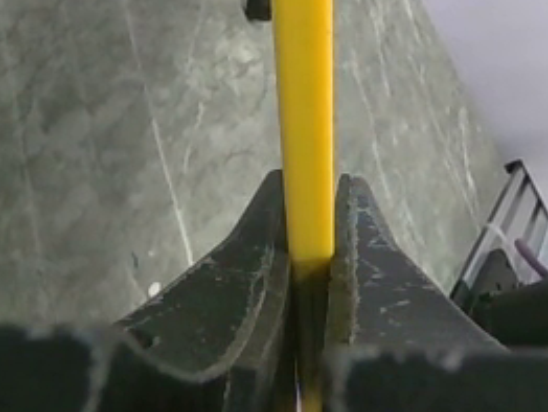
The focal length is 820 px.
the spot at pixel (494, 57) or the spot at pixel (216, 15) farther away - The spot at pixel (494, 57)
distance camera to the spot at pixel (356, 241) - 106 mm
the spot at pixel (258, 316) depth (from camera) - 87 mm
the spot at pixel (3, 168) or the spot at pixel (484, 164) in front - The spot at pixel (3, 168)
